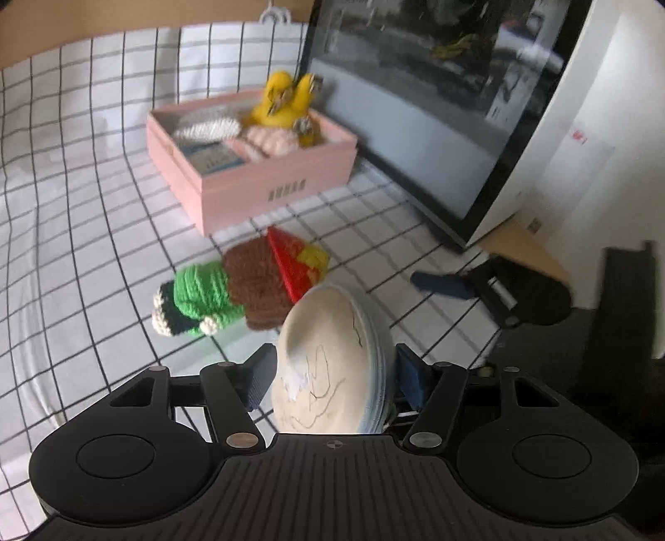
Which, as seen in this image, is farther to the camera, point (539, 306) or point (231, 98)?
point (231, 98)

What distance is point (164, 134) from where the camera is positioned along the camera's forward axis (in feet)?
0.870

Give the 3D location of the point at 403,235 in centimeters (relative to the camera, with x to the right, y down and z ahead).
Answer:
(7.7, -4.5, 34.2)

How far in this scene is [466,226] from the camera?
12.42 inches

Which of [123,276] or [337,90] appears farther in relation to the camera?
[337,90]

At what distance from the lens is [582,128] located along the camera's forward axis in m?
0.294

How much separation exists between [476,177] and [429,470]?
29.7 cm

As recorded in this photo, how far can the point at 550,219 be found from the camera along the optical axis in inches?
15.86

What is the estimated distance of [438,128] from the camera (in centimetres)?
29.6

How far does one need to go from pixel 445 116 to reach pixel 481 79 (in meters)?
0.060

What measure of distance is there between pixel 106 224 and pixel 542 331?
0.383 meters

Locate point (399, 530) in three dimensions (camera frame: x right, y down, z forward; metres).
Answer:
(0.010, 0.040, 0.036)

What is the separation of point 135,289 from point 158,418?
20.1cm

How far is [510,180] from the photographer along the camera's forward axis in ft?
0.861

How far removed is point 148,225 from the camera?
26.9cm

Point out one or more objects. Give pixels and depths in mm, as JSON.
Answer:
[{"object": "large dark monitor", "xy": [436, 95], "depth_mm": 279}, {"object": "pink box", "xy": [257, 166], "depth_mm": 262}, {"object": "yellow plush", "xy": [286, 104], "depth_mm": 338}, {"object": "checked cloth", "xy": [75, 187], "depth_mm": 278}]

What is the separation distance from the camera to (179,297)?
0.191 metres

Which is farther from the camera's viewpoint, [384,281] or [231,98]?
[231,98]
